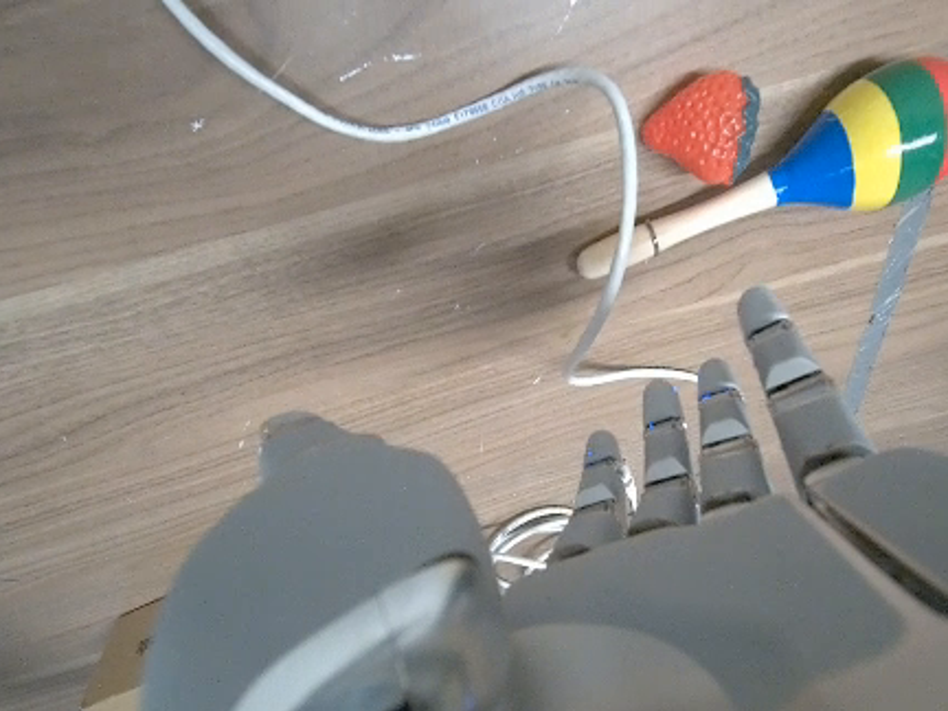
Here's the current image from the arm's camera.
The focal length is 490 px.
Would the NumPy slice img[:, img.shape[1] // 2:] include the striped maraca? yes
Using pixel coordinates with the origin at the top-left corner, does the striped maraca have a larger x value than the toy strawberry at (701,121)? yes
